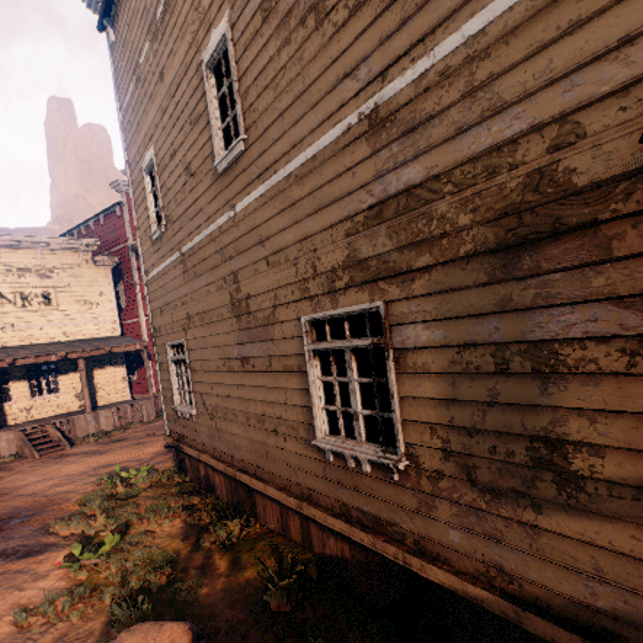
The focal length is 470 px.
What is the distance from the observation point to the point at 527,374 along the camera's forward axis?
327 centimetres

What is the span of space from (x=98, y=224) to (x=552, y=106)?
2670 cm

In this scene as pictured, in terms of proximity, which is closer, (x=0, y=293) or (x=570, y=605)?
(x=570, y=605)

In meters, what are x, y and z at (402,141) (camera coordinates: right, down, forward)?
(0.62, -1.43, 4.00)

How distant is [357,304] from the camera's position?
4.64 metres

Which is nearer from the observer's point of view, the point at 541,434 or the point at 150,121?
the point at 541,434

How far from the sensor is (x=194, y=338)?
879 cm

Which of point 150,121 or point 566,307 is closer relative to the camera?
point 566,307

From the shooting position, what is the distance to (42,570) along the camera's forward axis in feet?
21.6

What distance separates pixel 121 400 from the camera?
21.9 m

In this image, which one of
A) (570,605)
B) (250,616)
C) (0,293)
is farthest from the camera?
(0,293)

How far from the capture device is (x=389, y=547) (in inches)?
174

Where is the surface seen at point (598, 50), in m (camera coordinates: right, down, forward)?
(1.44, -1.42, 2.80)

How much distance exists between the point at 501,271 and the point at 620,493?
153 centimetres

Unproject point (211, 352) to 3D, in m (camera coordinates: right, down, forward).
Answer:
(-1.98, 0.58, 8.11)

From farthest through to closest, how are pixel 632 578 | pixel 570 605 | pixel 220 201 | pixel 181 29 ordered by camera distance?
pixel 181 29 > pixel 220 201 > pixel 570 605 > pixel 632 578

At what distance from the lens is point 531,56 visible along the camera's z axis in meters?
3.10

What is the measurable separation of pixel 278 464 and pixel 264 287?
8.18ft

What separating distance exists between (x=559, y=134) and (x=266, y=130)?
11.9ft

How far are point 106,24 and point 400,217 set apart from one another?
1087 centimetres

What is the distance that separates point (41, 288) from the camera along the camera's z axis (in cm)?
1958

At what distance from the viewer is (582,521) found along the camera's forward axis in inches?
119

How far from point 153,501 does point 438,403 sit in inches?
308
